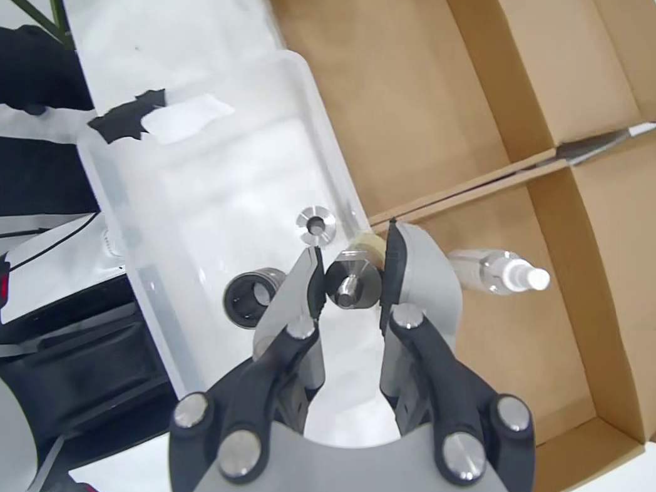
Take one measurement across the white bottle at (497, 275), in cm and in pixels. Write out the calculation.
True span ≈ 3.7 cm
Opposite edges: (496, 294), (500, 250)
Apparent span = √((500 − 496)² + (294 − 250)²) = 44 px
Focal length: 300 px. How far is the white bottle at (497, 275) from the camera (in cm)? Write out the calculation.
Depth = focal length × true span ÷ apparent span = 300 × 3.7 ÷ 44 = 25.2 cm
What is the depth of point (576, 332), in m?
0.35
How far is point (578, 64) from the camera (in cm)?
31.7
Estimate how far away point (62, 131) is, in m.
0.83
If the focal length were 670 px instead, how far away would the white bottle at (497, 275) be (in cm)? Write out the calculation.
Depth = focal length × true span ÷ apparent span = 670 × 3.7 ÷ 44 = 56.3 cm
